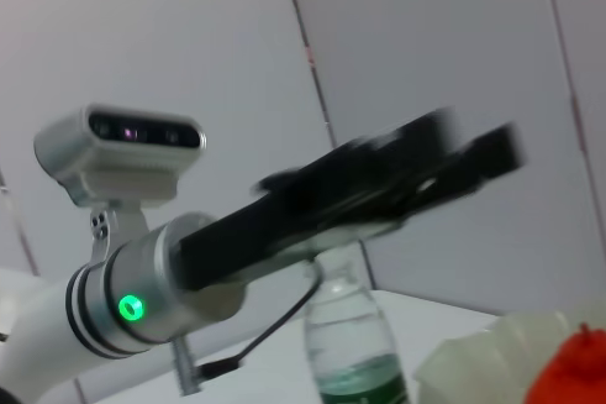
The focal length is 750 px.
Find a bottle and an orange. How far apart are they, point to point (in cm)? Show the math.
Bottle: at (359, 386), depth: about 48.4 cm
Orange: at (585, 386), depth: about 47.7 cm
Offset across the image: about 14.1 cm
Depth offset = 48.4 - 47.7 = 0.7 cm
Distance = sqrt(offset across the image^2 + depth offset^2) = sqrt(14.1^2 + 0.7^2) = 14.1 cm
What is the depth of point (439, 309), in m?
0.85
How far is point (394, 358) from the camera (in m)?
0.50
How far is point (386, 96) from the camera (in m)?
0.83
